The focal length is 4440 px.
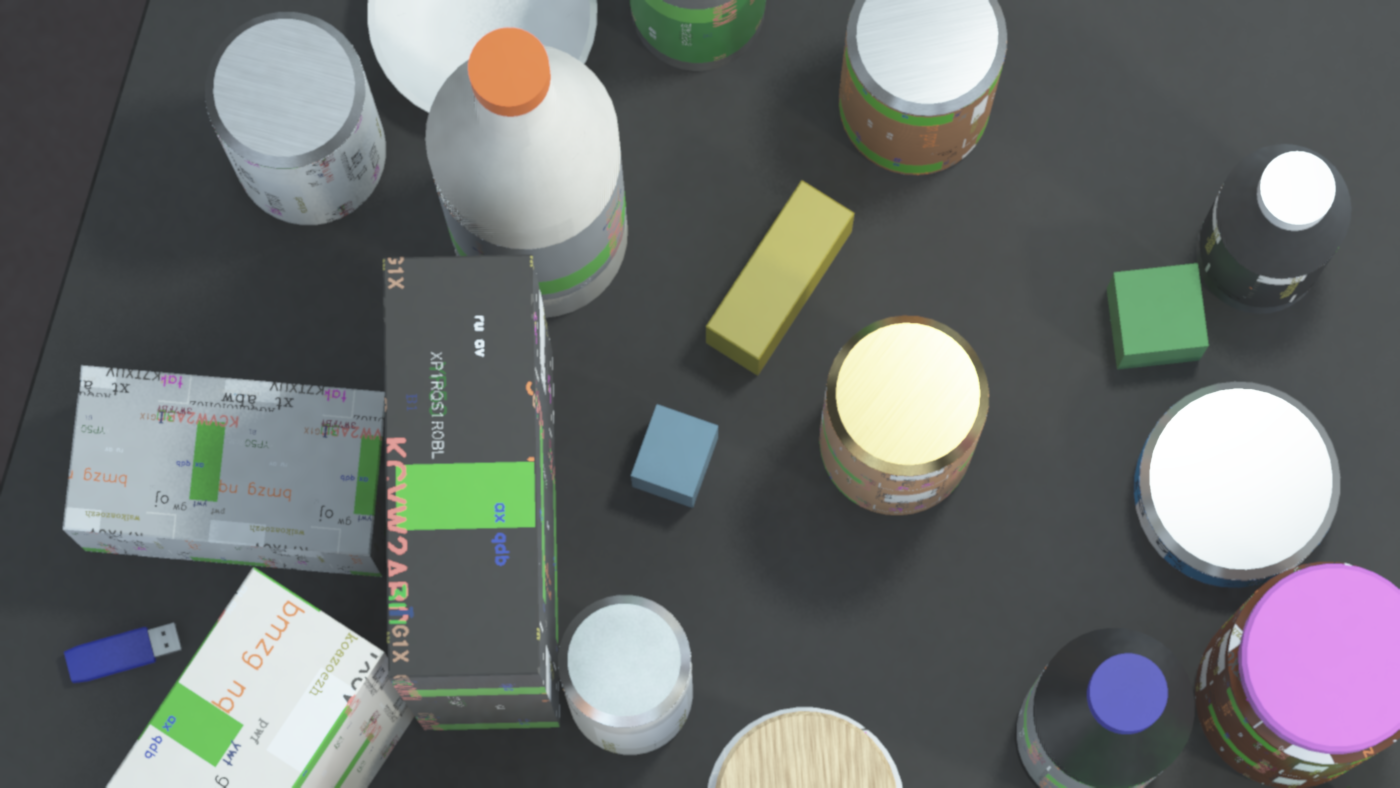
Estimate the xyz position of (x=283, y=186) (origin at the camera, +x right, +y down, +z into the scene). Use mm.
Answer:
(-174, -87, 1853)

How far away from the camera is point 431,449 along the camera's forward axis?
169.8cm

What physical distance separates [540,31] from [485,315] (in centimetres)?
27.0

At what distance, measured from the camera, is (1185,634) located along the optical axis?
1903mm

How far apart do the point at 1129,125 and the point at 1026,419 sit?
13.8 centimetres

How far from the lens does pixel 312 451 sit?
1.847 meters

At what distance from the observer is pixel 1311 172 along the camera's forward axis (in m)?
1.802

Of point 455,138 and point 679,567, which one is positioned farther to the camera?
point 679,567

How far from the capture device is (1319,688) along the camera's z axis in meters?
1.748

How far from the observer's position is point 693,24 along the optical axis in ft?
6.116

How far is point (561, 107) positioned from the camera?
5.586 ft

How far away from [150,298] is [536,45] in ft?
1.156

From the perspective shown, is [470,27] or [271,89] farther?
[470,27]

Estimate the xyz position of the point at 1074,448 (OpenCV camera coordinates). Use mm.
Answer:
(162, 24, 1917)

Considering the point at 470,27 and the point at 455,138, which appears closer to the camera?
the point at 455,138

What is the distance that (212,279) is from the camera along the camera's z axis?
1931 mm

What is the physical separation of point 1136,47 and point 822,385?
0.204 metres
